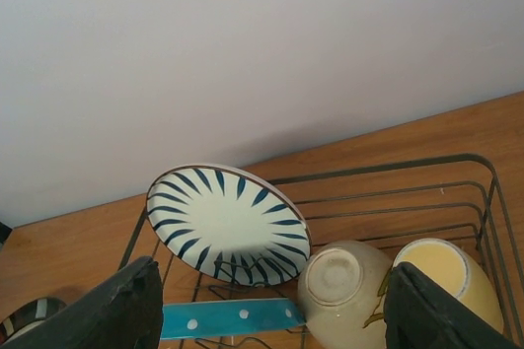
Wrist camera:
Straight-line range from the fingertips to the striped plate seen at (218, 216): 362 millimeters.
Looking down the gripper's axis, the fingertips are behind the small white bowl seen at (343, 278) by 197 millimeters.
The separation between the fingertips and the dish rack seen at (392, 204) measures 423 millimeters.
In the photo, the small white bowl seen at (343, 278) is found to the right of the gripper.
